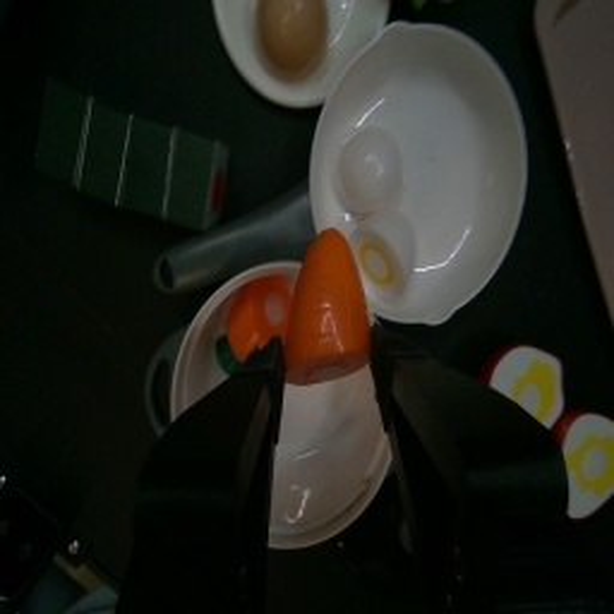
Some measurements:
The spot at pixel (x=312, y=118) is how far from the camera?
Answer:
25.3 cm
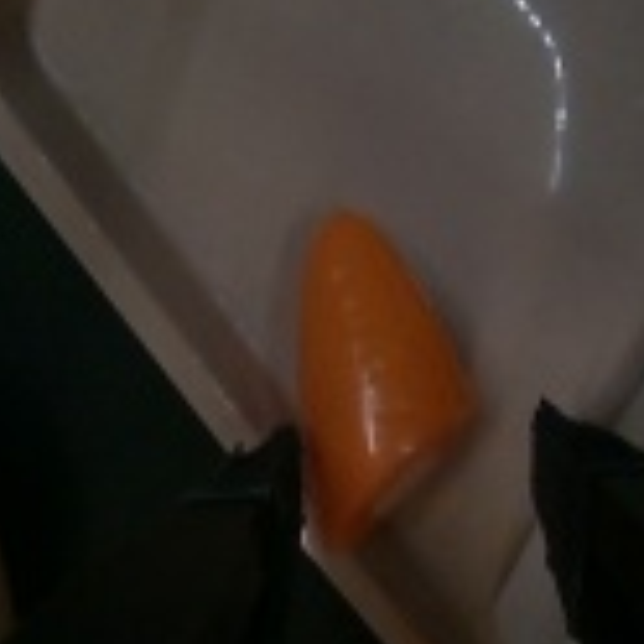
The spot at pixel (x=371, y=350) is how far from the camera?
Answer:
15.3 cm
